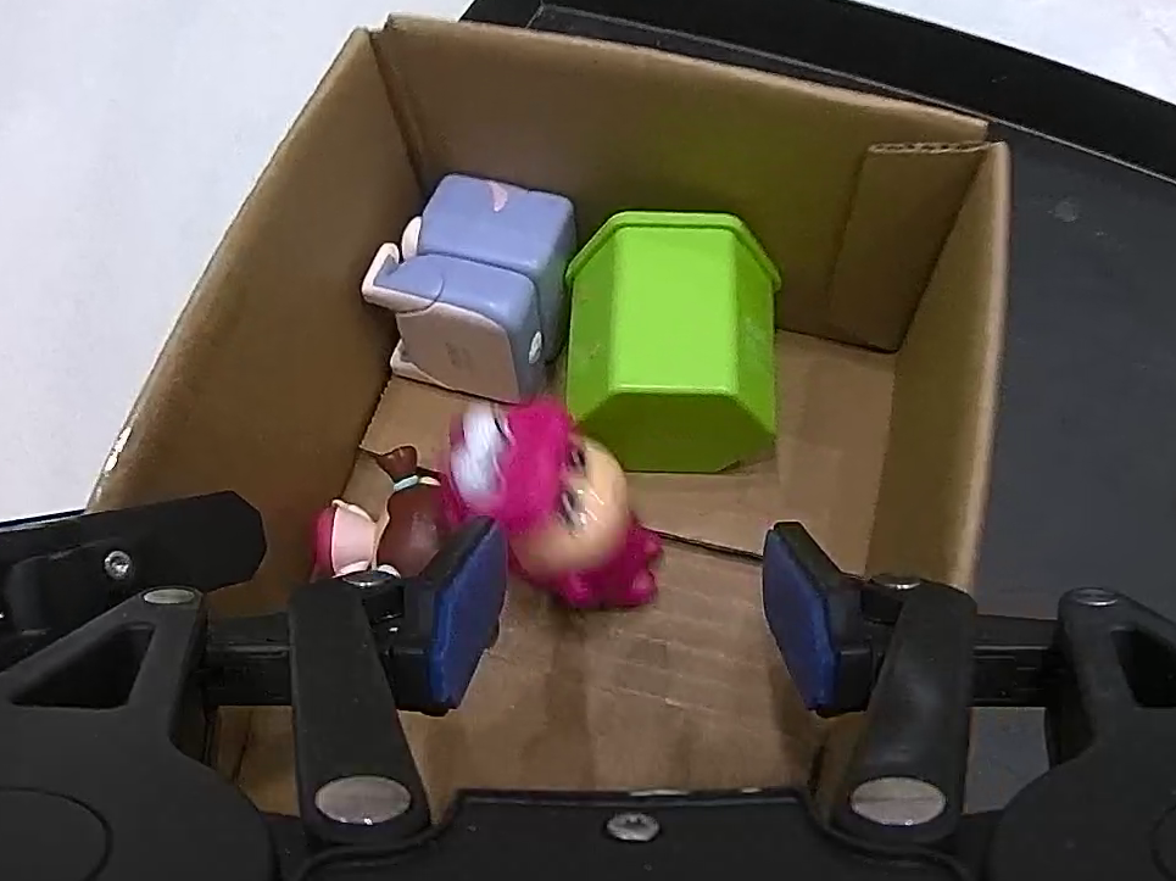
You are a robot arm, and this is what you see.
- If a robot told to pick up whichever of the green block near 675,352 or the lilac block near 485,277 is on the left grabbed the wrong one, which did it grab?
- The green block.
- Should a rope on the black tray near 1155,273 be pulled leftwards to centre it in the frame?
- Yes.
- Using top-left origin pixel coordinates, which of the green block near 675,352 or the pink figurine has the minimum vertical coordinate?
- The green block.
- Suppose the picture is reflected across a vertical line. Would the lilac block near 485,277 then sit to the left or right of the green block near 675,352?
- Right.
